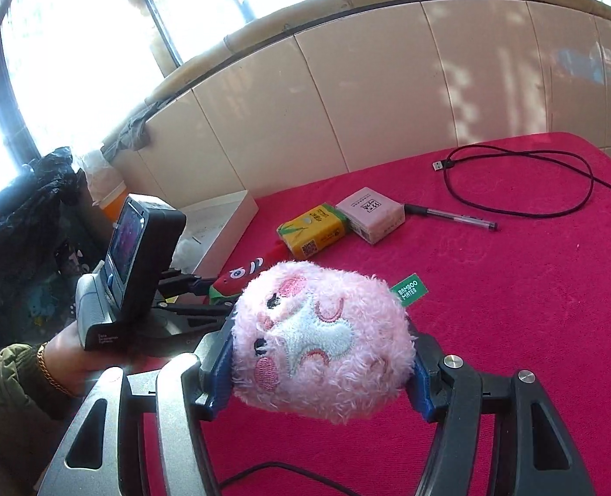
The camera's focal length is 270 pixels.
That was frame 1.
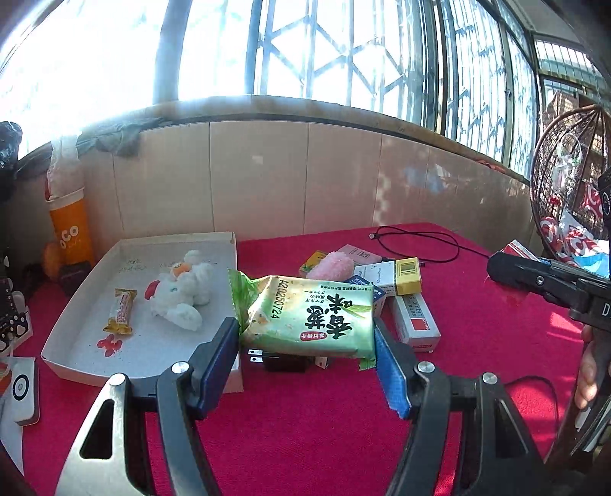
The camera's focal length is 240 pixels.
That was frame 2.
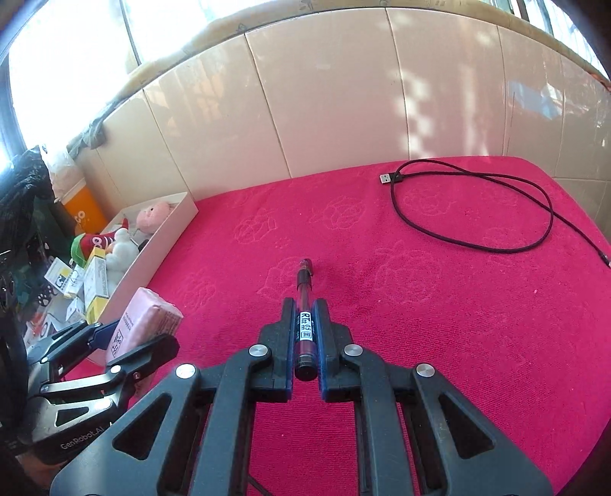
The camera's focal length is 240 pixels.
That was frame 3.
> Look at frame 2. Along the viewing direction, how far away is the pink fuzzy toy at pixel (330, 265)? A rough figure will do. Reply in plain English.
Maybe 28 cm.
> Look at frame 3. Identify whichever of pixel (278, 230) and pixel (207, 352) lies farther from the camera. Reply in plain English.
That would be pixel (278, 230).
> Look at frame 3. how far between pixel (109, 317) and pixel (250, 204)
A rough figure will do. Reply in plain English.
Straight line: 26 cm.
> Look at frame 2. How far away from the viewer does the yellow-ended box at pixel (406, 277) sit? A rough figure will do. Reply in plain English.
Close to 29 cm.
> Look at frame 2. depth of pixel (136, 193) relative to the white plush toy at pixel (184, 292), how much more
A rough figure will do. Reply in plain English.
Something like 9 cm.
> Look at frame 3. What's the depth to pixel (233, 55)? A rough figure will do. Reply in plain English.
Roughly 24 cm.
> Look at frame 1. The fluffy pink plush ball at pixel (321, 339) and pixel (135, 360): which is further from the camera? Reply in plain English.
Pixel (135, 360) sits farther back.
